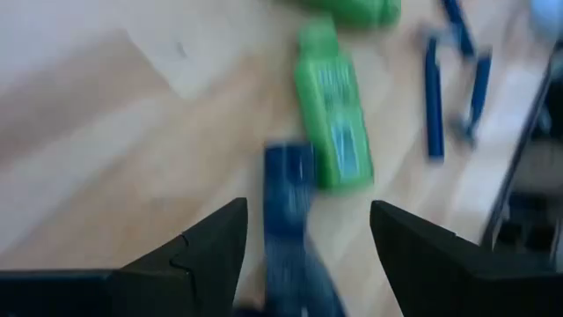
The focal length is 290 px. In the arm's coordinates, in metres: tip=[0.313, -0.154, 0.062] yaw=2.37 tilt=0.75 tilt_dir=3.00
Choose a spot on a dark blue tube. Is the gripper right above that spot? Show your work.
Dark blue tube: at (288, 188)
Spot straight below the gripper: (263, 205)
Gap right in the picture ~ 0.008 m
Gap up in the picture ~ 0.008 m
Picture right, in the arm's axes = (cos(yaw), sin(yaw)) = (cos(2.37), sin(2.37)) = (-0.717, 0.697)
Picture up, in the arm's axes = (-sin(yaw), cos(yaw)) = (-0.697, -0.717)
Move = gap right * picture right + gap up * picture up = 0.008 * (-0.717, 0.697) + 0.008 * (-0.697, -0.717) = (-0.011, 0.000) m
New position = tip + move = (0.313, -0.154) + (-0.011, 0.000) = (0.302, -0.154) m
Length of the move = sqrt((-0.011)**2 + 0.000**2) = 0.011 m
Lined up (within 0.02 m)? 0.011 < 0.02, so yes
